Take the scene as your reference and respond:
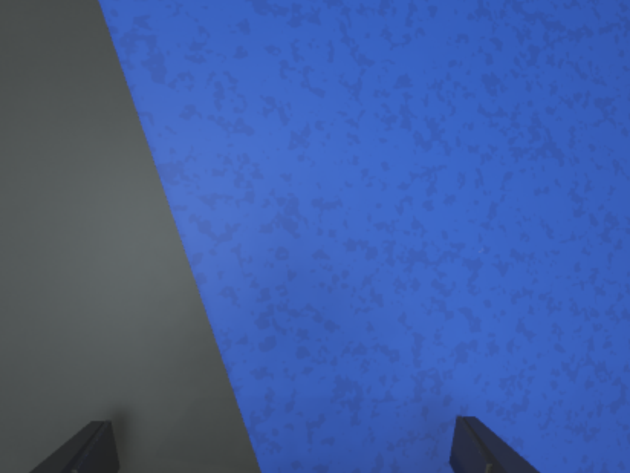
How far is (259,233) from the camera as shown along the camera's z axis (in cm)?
10.6

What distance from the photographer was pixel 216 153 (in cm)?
10.6

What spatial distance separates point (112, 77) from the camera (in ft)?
0.331

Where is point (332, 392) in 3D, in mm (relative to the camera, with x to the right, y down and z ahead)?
(5, 49, 106)

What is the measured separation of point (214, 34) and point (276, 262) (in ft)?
0.231

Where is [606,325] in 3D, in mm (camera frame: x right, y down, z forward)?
(108, 34, 134)

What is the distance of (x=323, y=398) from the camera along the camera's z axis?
10.5 centimetres

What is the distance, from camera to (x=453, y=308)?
0.119 m

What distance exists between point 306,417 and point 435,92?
0.114 m

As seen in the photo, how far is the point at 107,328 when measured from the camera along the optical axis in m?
0.092

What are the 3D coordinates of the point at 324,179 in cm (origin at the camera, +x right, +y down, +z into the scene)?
(0.3, -1.7, 11.3)

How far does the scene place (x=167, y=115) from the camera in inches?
4.09

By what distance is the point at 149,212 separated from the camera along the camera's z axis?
0.099 metres

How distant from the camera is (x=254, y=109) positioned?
0.110 metres

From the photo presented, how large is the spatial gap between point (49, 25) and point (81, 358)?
0.091 meters
